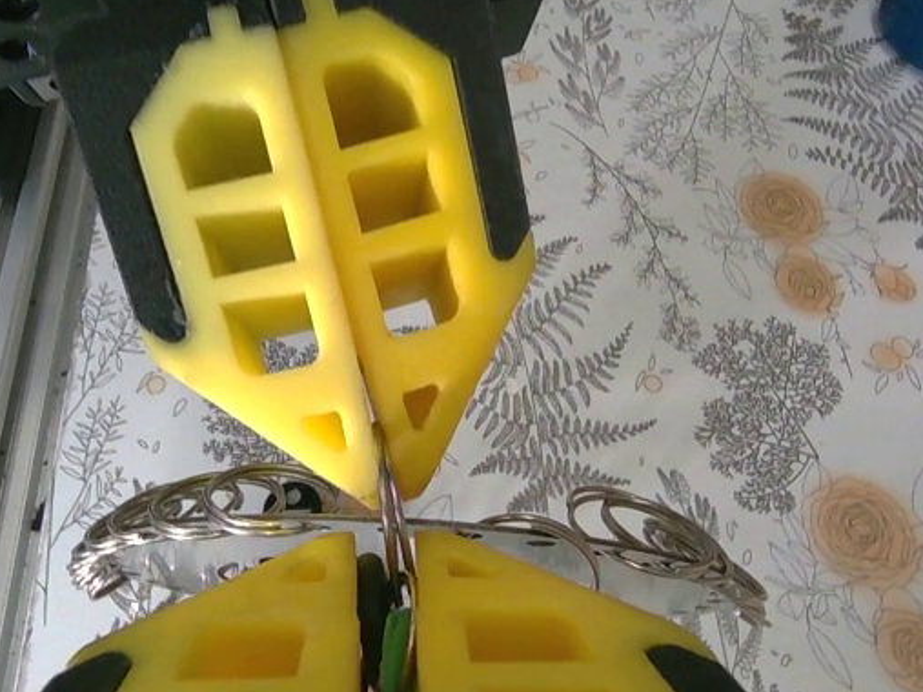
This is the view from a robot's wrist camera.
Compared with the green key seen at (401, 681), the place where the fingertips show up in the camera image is higher.
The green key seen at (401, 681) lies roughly 21 mm from the fingertips.
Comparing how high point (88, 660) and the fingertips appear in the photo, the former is lower.
